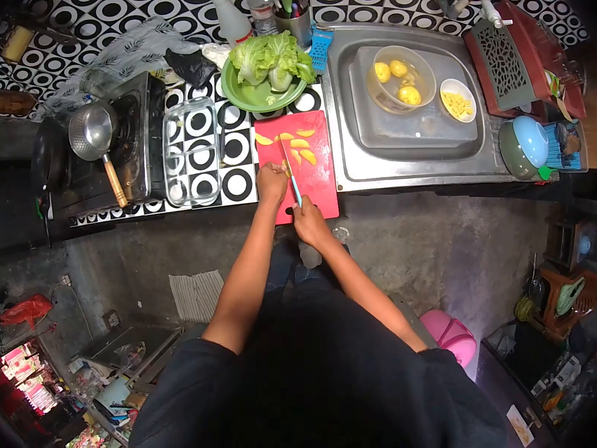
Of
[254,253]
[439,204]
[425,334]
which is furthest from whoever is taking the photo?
[439,204]

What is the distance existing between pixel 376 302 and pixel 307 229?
0.198 meters

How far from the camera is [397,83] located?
45.6 centimetres

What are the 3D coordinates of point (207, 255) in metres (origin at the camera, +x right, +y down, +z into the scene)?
(-0.645, 0.228, 1.542)

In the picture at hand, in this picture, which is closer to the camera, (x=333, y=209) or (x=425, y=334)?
(x=333, y=209)

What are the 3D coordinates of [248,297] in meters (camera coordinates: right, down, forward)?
(-0.081, 0.122, 0.360)

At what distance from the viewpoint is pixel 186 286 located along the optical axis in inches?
60.33

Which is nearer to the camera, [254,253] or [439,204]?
[254,253]

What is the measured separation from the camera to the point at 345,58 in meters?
0.528

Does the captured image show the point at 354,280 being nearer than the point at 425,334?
Yes

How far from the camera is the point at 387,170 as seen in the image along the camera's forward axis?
0.543 meters

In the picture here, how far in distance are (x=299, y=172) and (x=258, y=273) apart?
0.289 metres

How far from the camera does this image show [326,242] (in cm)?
45.0

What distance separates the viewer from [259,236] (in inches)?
16.64

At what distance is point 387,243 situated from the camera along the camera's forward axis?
141.2cm

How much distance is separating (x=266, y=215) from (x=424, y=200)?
1.249 m

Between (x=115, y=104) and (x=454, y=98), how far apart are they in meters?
0.981

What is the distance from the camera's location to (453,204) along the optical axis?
1337 mm

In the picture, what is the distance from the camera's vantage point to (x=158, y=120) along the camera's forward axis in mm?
541

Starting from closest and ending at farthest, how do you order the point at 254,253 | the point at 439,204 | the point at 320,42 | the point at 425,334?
the point at 254,253 < the point at 320,42 < the point at 425,334 < the point at 439,204

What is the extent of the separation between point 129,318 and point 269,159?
2.177m

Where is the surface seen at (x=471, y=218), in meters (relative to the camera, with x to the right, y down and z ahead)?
(1.273, -0.029, 1.333)

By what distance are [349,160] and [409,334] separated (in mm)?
417
